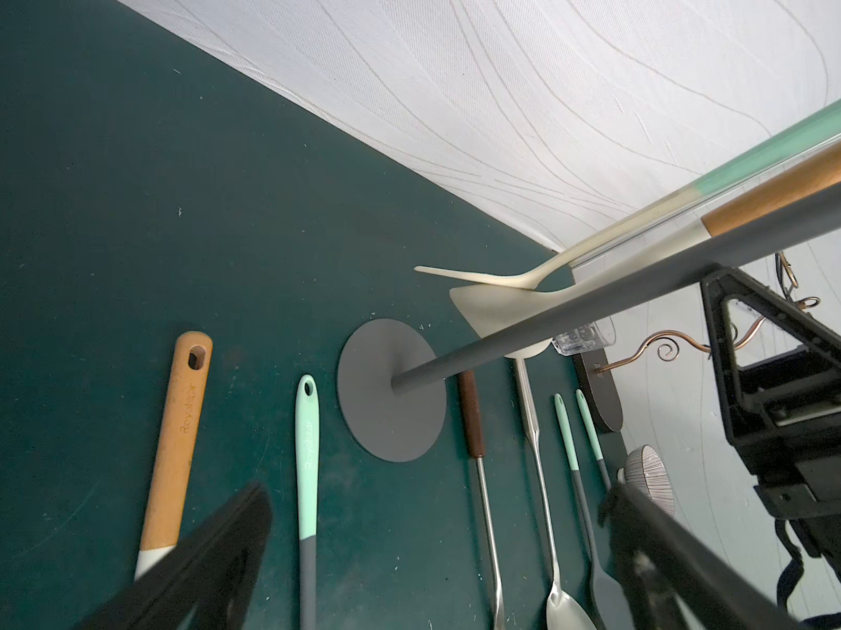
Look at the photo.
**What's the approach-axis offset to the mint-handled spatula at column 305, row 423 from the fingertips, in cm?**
15.1 centimeters forward.

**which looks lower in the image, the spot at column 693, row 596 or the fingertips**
In the image, the spot at column 693, row 596 appears lower than the fingertips.

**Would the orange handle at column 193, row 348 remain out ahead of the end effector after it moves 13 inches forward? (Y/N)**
N

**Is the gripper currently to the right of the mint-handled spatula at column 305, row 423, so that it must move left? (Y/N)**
Y

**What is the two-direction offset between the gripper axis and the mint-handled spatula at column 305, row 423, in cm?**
Go 10.7 centimeters to the left and 12.1 centimeters down.

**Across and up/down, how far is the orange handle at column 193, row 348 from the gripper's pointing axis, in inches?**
To line the gripper up with the orange handle at column 193, row 348 in its own frame, it should move 6.7 inches to the left and 2.0 inches down.

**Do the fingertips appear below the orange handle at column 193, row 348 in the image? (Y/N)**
Y.

